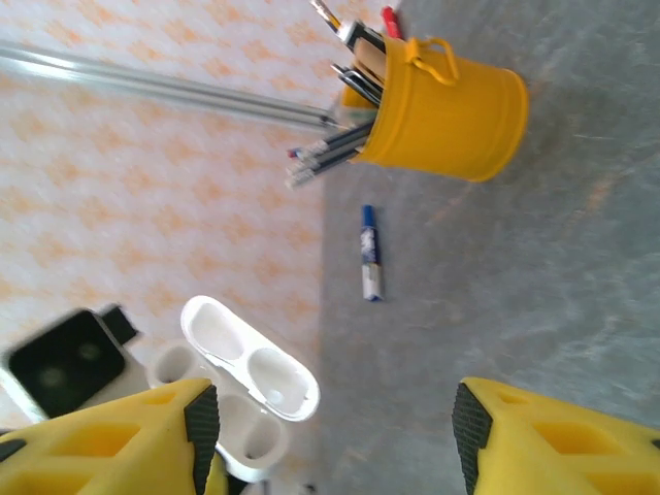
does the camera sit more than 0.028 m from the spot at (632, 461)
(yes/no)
yes
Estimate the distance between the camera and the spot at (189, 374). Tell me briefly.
Maybe 0.142 m.
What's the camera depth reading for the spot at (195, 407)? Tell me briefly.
Somewhere near 0.080 m.
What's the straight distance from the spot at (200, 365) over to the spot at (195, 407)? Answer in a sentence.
The distance is about 0.067 m.
